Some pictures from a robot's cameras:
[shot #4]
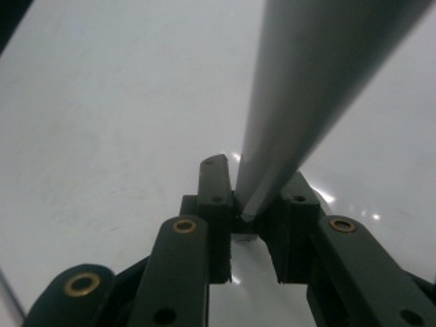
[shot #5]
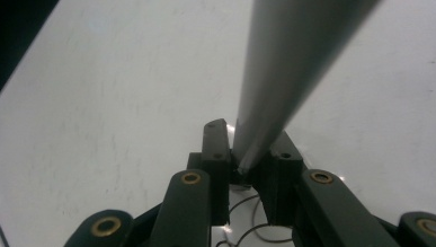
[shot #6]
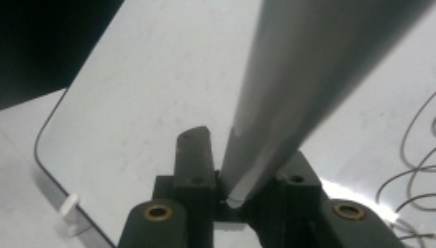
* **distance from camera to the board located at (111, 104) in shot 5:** 18.9 centimeters
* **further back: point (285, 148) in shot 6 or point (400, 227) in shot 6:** Point (400, 227) in shot 6
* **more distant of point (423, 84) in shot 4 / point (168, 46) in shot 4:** Point (168, 46) in shot 4
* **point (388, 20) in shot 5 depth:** 11.3 centimeters
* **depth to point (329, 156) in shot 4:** 11.4 centimeters
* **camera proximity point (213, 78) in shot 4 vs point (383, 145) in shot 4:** Point (383, 145) in shot 4
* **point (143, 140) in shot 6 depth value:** 29.0 centimeters
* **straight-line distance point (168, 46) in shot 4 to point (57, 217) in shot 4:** 12.4 centimeters
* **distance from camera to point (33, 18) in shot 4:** 29.1 centimeters
